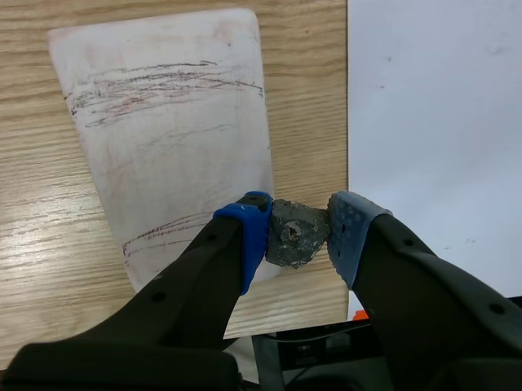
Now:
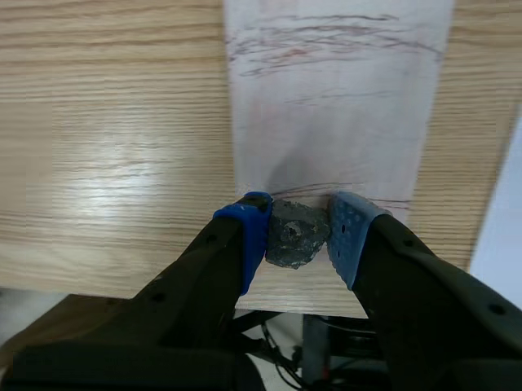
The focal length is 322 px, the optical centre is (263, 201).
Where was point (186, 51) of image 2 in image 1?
[33, 108]
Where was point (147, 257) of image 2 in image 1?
[41, 316]
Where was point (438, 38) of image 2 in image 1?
[256, 76]
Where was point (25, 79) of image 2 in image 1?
out of view
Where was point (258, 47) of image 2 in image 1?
[97, 99]
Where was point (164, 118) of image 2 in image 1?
[26, 174]
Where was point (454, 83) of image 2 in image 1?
[289, 109]
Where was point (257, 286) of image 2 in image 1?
hidden
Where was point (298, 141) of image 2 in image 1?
[158, 179]
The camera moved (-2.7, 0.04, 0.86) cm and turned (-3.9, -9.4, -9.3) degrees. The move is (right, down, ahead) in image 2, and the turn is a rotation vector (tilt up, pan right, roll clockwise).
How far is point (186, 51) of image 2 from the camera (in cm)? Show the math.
Same point in image 1: (33, 108)
Lens distortion: small
Without the rotation = (33, 108) rotated by (3.9, 9.4, 9.3) degrees = (118, 64)
Parallax in x = 118 − 186 = -68 px
Pixels from centre = 118 − 263 = -145 px
Depth = (focal length × move right − pixels from centre × move ahead) / parallax = (322 × (-2.7) − (-145) × 0.86) / (-68) = (-869.4 − (-124.7)) / (-68) = -744.7 / (-68) = 11.0 cm
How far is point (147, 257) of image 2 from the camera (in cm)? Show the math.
Same point in image 1: (41, 316)
Lens distortion: small
Without the rotation = (41, 316) rotated by (3.9, 9.4, 9.3) degrees = (103, 253)
Parallax in x = 103 − 147 = -44 px
Pixels from centre = 103 − 263 = -160 px
Depth = (focal length × move right − pixels from centre × move ahead) / parallax = (322 × (-2.7) − (-160) × 0.86) / (-44) = (-869.4 − (-137.6)) / (-44) = -731.8 / (-44) = 16.6 cm
